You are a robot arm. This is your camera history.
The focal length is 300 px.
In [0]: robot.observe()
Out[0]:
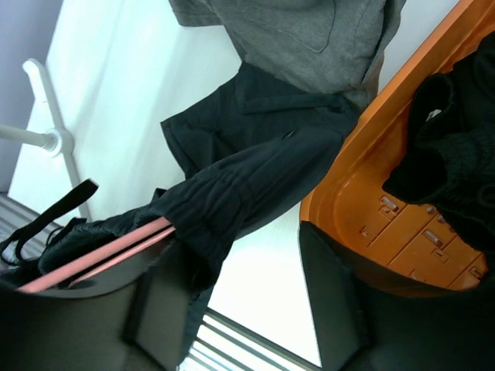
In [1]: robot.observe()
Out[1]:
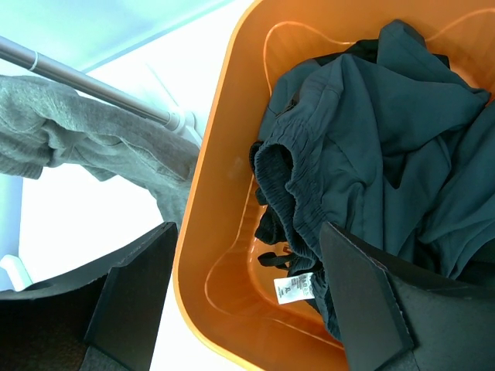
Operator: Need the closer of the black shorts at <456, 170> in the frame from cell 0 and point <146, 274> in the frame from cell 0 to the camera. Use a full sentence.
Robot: Of the black shorts at <456, 170> in the frame from cell 0 and point <146, 274> in the frame from cell 0, nearest the camera position is point <146, 274> in the frame from cell 0.
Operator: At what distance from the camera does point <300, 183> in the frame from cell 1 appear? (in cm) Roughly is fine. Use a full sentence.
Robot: Along the camera's viewing axis, point <300, 183> in the frame from cell 1 is 27 centimetres out.
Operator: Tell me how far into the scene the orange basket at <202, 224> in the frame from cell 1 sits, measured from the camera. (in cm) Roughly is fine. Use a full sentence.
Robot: The orange basket at <202, 224> in the frame from cell 1 is at a depth of 34 centimetres.
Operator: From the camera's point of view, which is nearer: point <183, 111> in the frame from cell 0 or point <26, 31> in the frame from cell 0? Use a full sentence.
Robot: The nearer to the camera, of point <183, 111> in the frame from cell 0 and point <26, 31> in the frame from cell 0, is point <183, 111> in the frame from cell 0.
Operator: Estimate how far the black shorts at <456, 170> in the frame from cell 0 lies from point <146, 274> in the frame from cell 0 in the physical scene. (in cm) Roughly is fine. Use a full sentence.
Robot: A string stretched from point <146, 274> in the frame from cell 0 to the black shorts at <456, 170> in the frame from cell 0 would measure 25 centimetres.
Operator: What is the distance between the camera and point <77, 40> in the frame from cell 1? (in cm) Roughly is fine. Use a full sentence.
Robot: From the lens, point <77, 40> in the frame from cell 1 is about 65 centimetres away.
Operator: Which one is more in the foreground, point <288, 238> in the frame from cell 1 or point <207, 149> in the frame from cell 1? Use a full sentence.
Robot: Looking at point <288, 238> in the frame from cell 1 and point <207, 149> in the frame from cell 1, what sits nearer the lens is point <288, 238> in the frame from cell 1.
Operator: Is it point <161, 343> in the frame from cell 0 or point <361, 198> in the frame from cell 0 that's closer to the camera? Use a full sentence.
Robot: Of the two, point <161, 343> in the frame from cell 0 and point <361, 198> in the frame from cell 0, the one nearest the camera is point <161, 343> in the frame from cell 0.
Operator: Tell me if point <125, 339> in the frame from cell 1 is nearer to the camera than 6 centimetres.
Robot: No
